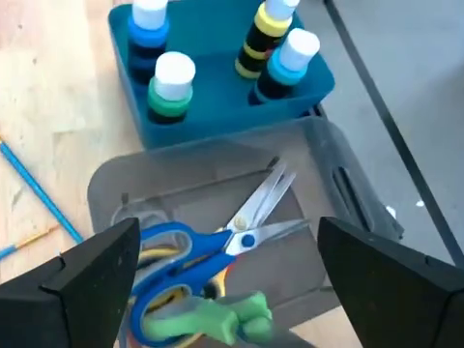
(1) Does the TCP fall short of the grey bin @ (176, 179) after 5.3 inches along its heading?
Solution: Yes.
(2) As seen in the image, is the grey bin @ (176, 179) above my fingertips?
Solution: Yes.
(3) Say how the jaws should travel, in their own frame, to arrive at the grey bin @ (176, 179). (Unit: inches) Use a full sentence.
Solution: It's 1.2 inches to the left, 1.9 inches down and 6.9 inches forward.
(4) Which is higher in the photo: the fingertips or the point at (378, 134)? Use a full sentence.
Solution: The point at (378, 134) is higher in the photo.
